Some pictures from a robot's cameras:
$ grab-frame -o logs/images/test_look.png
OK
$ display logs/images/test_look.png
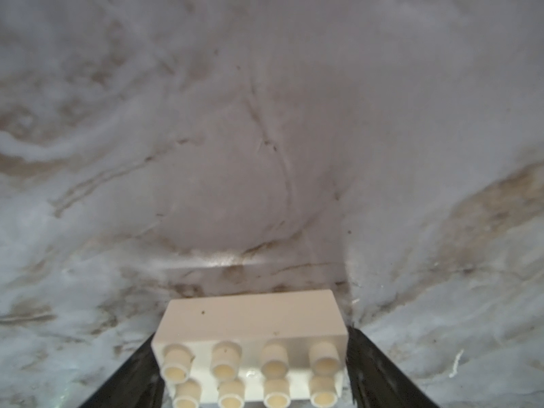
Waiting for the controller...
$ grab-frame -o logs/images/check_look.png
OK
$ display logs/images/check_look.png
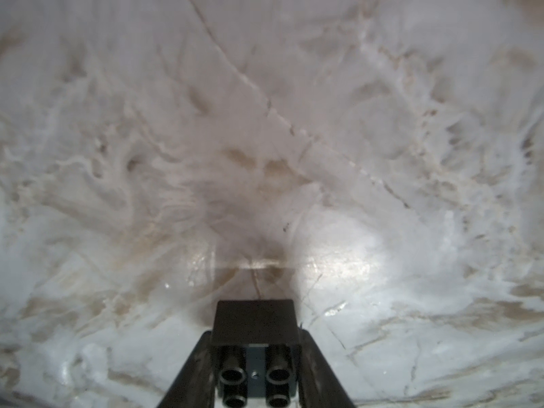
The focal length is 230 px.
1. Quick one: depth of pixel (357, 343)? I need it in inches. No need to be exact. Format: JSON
{"value_in": 4}
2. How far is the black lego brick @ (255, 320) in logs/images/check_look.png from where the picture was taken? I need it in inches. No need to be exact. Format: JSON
{"value_in": 3}
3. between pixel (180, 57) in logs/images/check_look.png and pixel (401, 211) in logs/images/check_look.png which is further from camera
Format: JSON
{"value": "pixel (401, 211) in logs/images/check_look.png"}
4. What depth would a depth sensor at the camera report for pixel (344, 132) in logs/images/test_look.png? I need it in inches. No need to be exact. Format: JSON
{"value_in": 3}
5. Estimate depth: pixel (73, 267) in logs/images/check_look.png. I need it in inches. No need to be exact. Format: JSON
{"value_in": 3}
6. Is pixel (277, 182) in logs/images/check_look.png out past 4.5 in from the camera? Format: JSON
{"value": false}
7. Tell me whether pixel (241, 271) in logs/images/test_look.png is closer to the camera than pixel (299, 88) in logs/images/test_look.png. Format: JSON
{"value": false}
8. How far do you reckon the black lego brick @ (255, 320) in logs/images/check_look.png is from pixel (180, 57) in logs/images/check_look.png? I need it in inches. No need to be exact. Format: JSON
{"value_in": 3}
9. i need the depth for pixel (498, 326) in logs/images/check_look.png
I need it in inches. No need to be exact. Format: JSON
{"value_in": 4}
